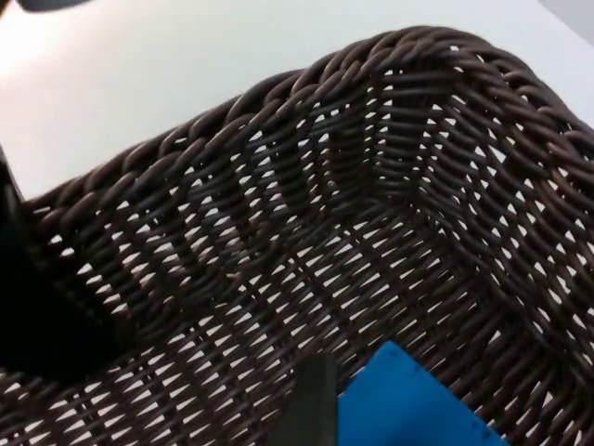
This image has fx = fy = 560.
what depth is the spot at pixel (134, 29) at Answer: The spot at pixel (134, 29) sits about 19.3 inches away.
what depth is the spot at pixel (146, 41) at Answer: The spot at pixel (146, 41) sits about 19.0 inches away.
what depth is the spot at pixel (278, 283) at Answer: The spot at pixel (278, 283) sits about 12.9 inches away.
what depth is the spot at pixel (109, 397) at Answer: The spot at pixel (109, 397) sits about 11.6 inches away.
what depth is the spot at pixel (56, 77) at Answer: The spot at pixel (56, 77) sits about 18.2 inches away.
